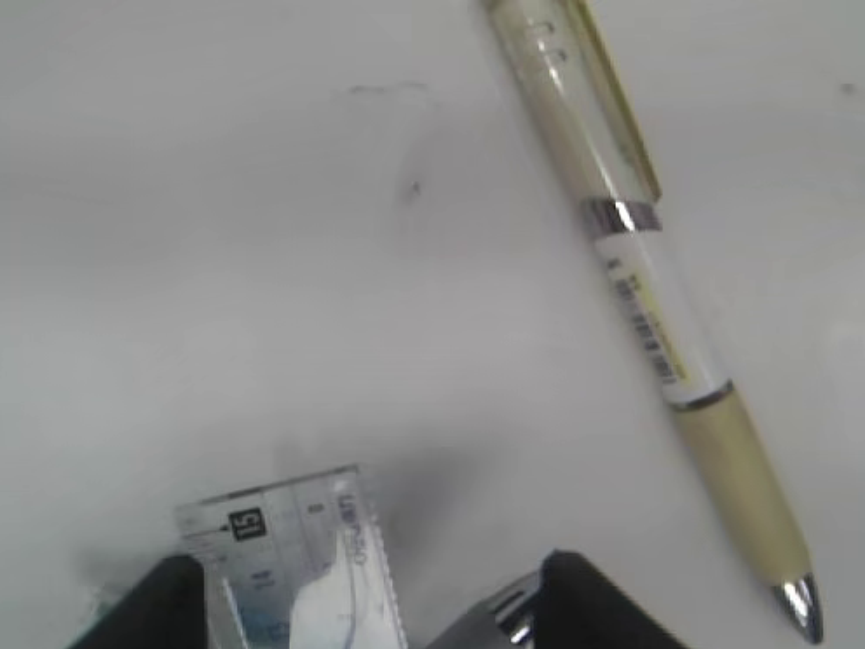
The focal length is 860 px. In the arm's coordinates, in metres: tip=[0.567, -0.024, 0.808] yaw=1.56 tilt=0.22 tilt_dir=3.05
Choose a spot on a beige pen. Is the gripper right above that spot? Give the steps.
Beige pen: at (551, 42)
Going straight down, the gripper lands at: (369, 589)
Offset right in the image ≈ 0.030 m
Offset up in the image ≈ 0.085 m
Image right, in the arm's axes = (cos(yaw), sin(yaw)) = (cos(1.56), sin(1.56)) = (0.011, 1.000)
Image up, in the arm's axes = (-sin(yaw), cos(yaw)) = (-1.000, 0.011)
Move = offset right * image right + offset up * image up = 0.030 * (0.011, 1.000) + 0.085 * (-1.000, 0.011) = (-0.085, 0.031) m
New position = tip + move = (0.567, -0.024) + (-0.085, 0.031) = (0.482, 0.007) m
Length of the move = sqrt((-0.085)^2 + 0.031^2) = 0.090 m
Lined up (within 0.02 m)? 0.090 >= 0.02, so no
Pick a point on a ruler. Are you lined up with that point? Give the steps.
Ruler: at (304, 611)
Going straight down, the gripper lands at: (369, 589)
Offset right in the image ≈ -0.010 m
Offset up in the image ≈ -0.003 m
Image right, in the arm's axes = (cos(yaw), sin(yaw)) = (cos(1.56), sin(1.56)) = (0.011, 1.000)
Image up, in the arm's axes = (-sin(yaw), cos(yaw)) = (-1.000, 0.011)
Move = offset right * image right + offset up * image up = -0.010 * (0.011, 1.000) + (-0.003) * (-1.000, 0.011) = (0.003, -0.010) m
New position = tip + move = (0.567, -0.024) + (0.003, -0.010) = (0.570, -0.034) m
Length of the move = sqrt(0.003^2 + (-0.010)^2) = 0.010 m
Lined up (within 0.02 m)? 0.010 < 0.02, so yes
